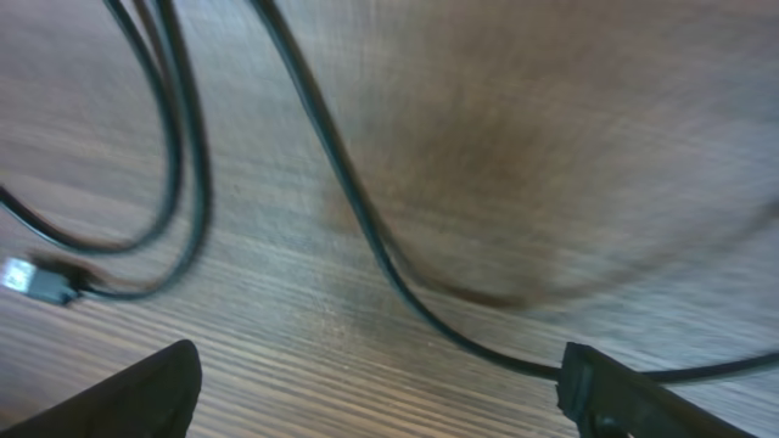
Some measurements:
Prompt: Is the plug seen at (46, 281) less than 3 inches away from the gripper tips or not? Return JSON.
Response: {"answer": false}

